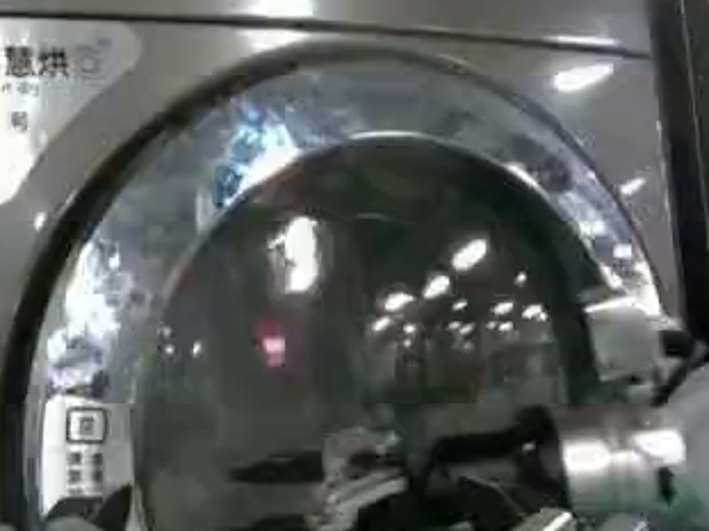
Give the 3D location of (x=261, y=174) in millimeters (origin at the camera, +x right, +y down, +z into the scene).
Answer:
(-65, -62, 517)

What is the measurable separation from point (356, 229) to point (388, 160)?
56 millimetres

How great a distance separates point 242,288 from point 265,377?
0.067 m

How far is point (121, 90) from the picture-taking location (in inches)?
19.73

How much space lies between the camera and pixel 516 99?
0.640 meters

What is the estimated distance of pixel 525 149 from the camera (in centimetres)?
63.0

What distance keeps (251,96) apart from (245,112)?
13 mm

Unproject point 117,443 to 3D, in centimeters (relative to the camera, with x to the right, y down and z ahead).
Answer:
(-14.8, 11.0, 44.9)

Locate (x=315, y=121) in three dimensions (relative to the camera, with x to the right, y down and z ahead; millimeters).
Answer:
(-29, -100, 539)

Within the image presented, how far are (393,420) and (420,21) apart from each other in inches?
12.40

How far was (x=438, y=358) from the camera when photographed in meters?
0.604

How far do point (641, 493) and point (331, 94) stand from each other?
13.10 inches

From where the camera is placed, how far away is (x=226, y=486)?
51.8 centimetres

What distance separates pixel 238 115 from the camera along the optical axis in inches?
20.16

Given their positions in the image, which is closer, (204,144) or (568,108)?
(204,144)

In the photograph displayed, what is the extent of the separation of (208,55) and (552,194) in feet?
0.970

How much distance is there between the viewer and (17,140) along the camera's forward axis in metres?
0.471

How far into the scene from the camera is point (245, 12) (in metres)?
0.549

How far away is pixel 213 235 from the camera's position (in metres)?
0.520
